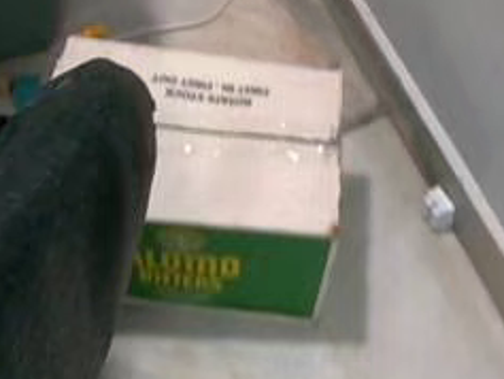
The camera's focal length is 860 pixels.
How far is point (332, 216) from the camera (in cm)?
76.5
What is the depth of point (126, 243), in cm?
8.9
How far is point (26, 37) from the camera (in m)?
0.96
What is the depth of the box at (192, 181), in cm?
83.2
